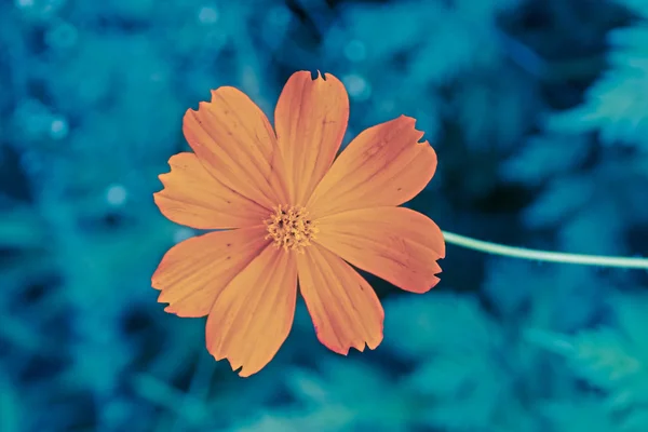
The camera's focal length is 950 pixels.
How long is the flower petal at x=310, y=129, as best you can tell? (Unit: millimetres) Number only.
26
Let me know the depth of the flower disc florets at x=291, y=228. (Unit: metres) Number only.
0.186
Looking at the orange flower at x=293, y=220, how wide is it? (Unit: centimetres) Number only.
6.1
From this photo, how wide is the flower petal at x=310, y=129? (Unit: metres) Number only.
0.013
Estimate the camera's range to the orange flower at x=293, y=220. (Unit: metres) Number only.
0.186
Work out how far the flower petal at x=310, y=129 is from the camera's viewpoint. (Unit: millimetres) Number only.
181
